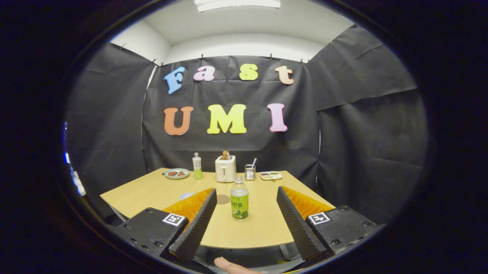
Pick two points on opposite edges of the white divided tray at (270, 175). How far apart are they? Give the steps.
Actual size ≈ 16.2 cm
Edge pixels: (259, 175), (282, 175)
Size in pixels = 282 - 259 = 23 px
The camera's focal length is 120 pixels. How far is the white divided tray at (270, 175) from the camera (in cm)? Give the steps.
Depth = focal length * actual size / size in pixels = 120 * 16.2 / 23 = 84.5 cm
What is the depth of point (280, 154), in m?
1.056
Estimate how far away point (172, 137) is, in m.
1.006
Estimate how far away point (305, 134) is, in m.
1.045
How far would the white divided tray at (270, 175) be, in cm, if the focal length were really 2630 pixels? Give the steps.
Depth = focal length * actual size / size in pixels = 2630 * 16.2 / 23 = 1852.4 cm
